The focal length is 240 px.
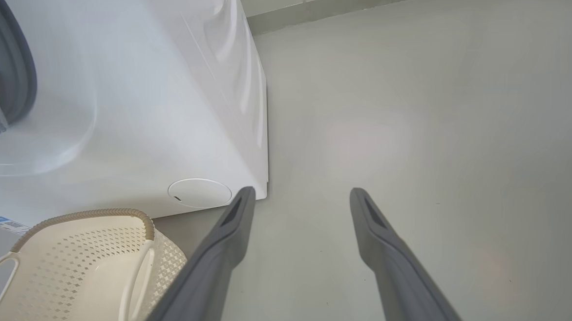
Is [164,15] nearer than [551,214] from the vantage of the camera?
Yes

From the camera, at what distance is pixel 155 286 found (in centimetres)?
31.2

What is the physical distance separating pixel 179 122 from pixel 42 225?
340 millimetres

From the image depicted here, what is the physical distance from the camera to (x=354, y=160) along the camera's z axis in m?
0.466

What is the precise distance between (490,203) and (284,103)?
47.1cm

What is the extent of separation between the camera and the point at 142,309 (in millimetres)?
283

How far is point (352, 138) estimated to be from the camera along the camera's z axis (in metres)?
0.499

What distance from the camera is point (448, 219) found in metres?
0.357

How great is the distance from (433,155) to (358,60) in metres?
0.353

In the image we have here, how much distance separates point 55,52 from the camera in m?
0.234

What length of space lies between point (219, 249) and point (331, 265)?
34.0 centimetres

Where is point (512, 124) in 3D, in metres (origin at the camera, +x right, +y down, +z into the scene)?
(0.432, -0.068, 0.419)

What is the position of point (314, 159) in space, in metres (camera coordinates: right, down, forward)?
(0.060, -0.002, 0.491)

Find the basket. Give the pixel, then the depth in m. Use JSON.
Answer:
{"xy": [80, 253], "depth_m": 0.452}

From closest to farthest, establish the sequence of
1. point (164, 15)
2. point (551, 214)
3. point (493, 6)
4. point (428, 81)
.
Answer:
1. point (164, 15)
2. point (551, 214)
3. point (428, 81)
4. point (493, 6)

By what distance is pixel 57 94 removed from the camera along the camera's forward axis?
0.897 feet

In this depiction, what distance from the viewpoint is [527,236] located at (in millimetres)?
313

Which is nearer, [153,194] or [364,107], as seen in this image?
[153,194]
